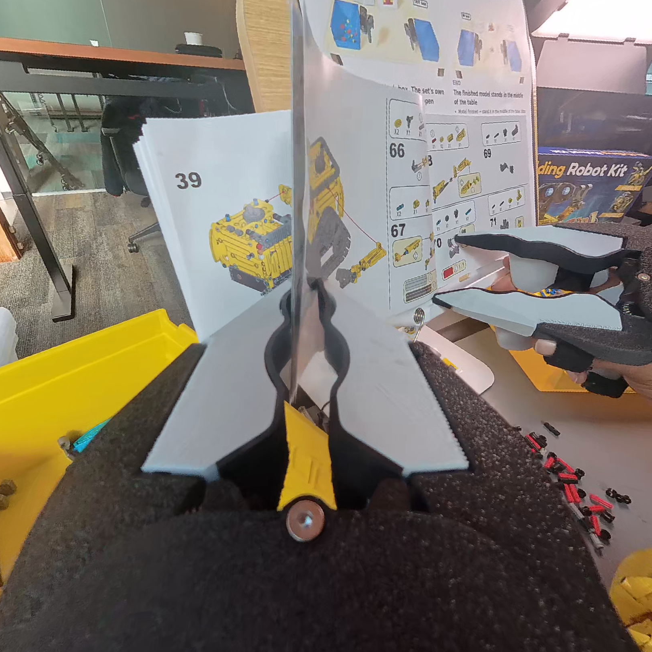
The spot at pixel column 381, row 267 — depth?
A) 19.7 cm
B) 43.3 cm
A
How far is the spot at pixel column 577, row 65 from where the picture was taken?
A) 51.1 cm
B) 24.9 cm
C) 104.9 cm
A
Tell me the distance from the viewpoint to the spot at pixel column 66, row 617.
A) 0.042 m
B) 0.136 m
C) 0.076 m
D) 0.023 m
A
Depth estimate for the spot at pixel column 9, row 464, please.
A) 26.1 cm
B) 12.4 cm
A
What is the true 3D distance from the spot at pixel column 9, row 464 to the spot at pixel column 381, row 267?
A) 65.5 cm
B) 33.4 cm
B
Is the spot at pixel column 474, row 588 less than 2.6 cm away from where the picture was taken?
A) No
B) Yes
A
